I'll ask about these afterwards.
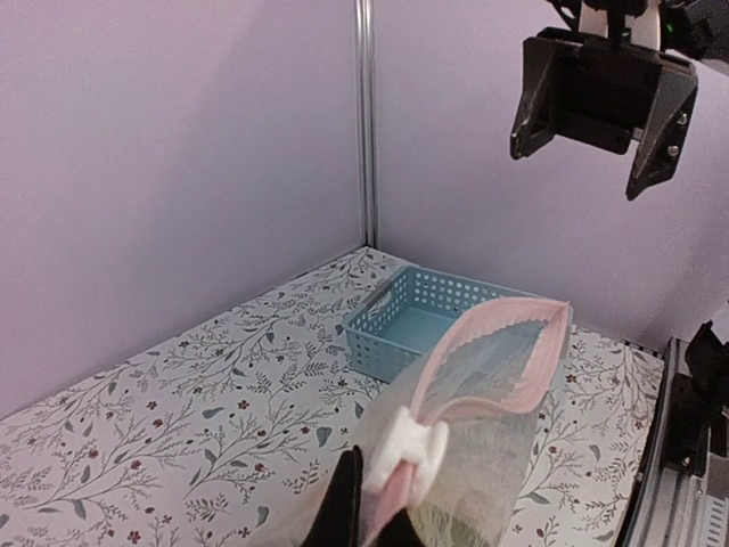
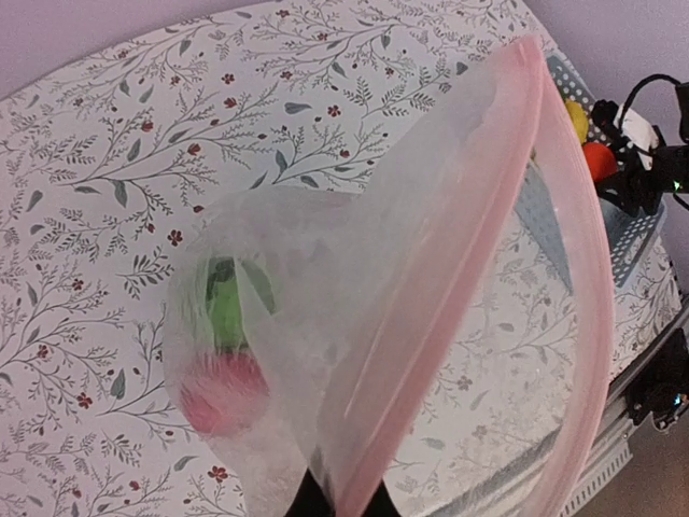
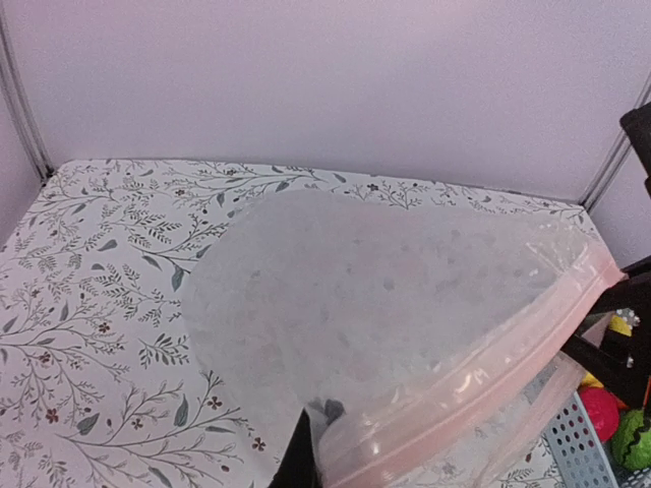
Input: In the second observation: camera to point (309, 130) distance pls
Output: 16.2 in
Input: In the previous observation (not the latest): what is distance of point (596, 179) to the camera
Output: 15.6 in
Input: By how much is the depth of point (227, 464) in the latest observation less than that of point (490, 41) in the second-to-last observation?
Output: 9.0 in
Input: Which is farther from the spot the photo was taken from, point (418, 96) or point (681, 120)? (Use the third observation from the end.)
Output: Point (418, 96)
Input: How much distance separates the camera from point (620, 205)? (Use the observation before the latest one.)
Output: 14.8 in
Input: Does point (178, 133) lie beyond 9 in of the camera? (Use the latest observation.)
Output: Yep
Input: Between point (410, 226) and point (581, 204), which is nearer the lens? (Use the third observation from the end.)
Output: Point (581, 204)
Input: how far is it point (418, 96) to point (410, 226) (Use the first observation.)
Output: 11.8 in
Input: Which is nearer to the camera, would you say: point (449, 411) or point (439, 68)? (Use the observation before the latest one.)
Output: Point (449, 411)
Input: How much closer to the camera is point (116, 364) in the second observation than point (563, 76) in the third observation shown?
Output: 4.9 in
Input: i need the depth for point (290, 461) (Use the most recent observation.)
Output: 2.5 in
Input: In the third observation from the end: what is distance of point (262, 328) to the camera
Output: 25.8 in
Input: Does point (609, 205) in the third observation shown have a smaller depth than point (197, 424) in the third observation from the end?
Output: Nope
